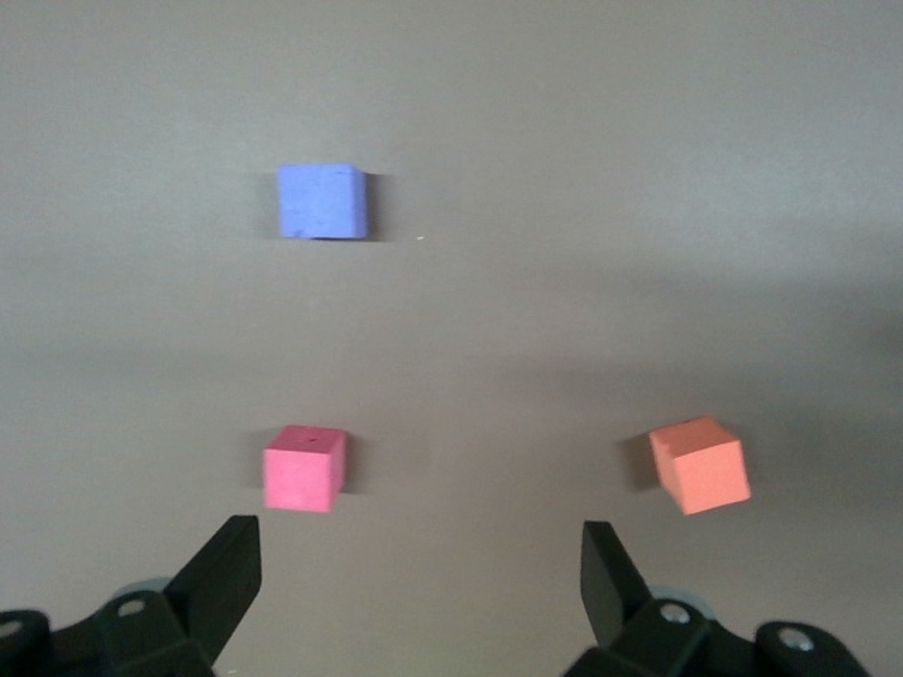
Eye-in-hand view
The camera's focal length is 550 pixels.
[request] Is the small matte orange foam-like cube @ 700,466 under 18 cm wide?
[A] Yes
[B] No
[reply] [A] Yes
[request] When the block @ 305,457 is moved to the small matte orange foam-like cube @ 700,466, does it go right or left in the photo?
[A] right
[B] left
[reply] [A] right
